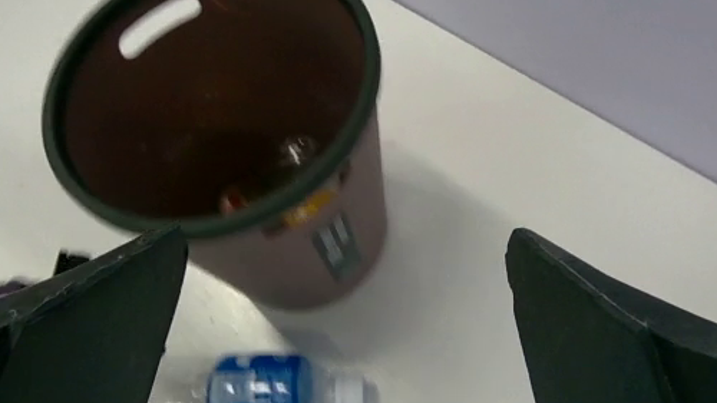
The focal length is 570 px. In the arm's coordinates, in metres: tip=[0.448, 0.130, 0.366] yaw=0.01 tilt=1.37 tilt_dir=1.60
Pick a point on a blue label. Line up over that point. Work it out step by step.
Blue label: at (258, 395)
Where the gripper would land: (412, 398)
Offset right in the picture ~ -0.109 m
Offset up in the picture ~ -0.003 m
Picture right, in the arm's axes = (cos(yaw), sin(yaw)) = (cos(0.01), sin(0.01)) = (1.000, 0.010)
Picture up, in the arm's axes = (-sin(yaw), cos(yaw)) = (-0.010, 1.000)
Move = offset right * picture right + offset up * picture up = -0.109 * (1.000, 0.010) + (-0.003) * (-0.010, 1.000) = (-0.109, -0.004) m
Target = tip + move = (0.448, 0.130) + (-0.109, -0.004) = (0.339, 0.126) m
Distance to move = sqrt((-0.109)**2 + (-0.004)**2) = 0.109 m
Already lined up (within 0.02 m)? 0.109 >= 0.02, so no
